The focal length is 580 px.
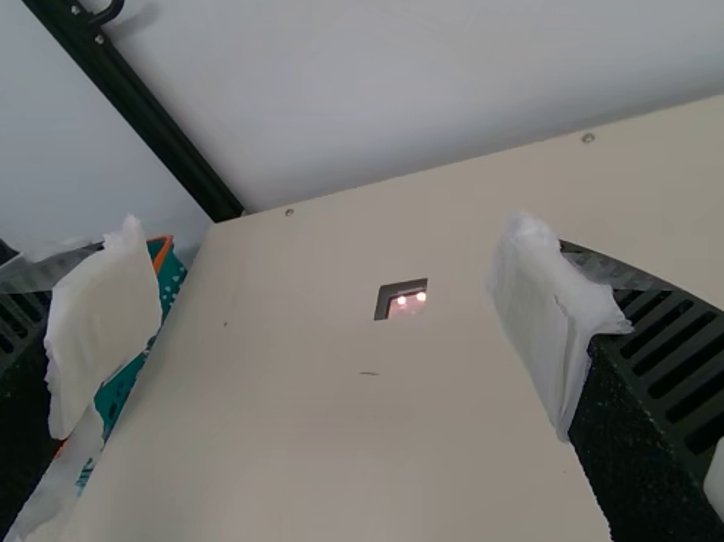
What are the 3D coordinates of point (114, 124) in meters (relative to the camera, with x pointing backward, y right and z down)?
(-0.904, -0.394, -0.233)

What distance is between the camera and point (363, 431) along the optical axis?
0.575 metres

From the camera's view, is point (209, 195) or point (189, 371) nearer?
point (189, 371)

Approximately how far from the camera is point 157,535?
607 millimetres

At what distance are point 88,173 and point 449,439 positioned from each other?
2.651ft

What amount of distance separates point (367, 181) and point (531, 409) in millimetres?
491

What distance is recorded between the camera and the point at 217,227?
957 millimetres

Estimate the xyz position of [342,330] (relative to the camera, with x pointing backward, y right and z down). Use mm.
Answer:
(-674, -22, 70)

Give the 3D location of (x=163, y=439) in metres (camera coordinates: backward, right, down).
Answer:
(-0.693, -0.240, 0.203)

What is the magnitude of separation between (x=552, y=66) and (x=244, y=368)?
0.532 meters

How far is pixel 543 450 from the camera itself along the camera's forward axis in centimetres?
48.2

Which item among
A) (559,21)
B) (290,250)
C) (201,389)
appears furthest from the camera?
(290,250)

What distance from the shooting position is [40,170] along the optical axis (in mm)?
1022

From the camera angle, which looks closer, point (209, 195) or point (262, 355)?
point (262, 355)

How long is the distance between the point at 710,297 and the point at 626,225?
0.379 feet

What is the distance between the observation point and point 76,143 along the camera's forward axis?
3.134 ft

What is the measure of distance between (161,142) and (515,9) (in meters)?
0.539

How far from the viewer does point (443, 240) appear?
27.29 inches

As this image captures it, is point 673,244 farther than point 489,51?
No

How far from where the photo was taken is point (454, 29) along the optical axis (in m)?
0.693

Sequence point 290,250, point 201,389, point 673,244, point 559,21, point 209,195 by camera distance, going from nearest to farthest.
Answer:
point 673,244
point 559,21
point 201,389
point 290,250
point 209,195

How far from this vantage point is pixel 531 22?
0.669m

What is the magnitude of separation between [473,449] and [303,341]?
25.8 centimetres
